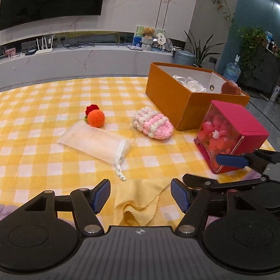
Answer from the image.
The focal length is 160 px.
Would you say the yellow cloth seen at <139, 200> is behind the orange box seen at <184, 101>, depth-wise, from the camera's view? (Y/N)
N
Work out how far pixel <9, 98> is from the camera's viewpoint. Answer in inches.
about 16.2 inches
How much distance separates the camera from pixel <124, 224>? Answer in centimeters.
about 20.3 centimeters
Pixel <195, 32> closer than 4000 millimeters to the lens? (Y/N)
Y
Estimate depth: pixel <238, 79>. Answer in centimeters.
about 214.0 centimeters
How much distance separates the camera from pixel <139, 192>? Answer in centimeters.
about 25.4 centimeters
